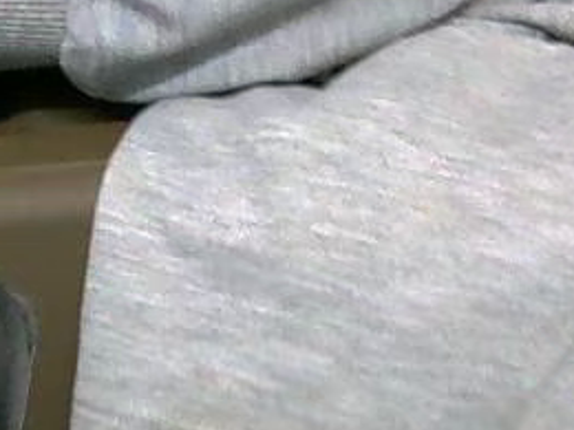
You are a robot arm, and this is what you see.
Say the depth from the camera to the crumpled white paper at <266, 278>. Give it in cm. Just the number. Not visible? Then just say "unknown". unknown
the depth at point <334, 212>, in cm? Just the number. 23.5
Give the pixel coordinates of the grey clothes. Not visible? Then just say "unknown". <411, 248>
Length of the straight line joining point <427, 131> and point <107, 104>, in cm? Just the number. 9.6
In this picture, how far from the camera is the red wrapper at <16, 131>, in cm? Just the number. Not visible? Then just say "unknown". unknown
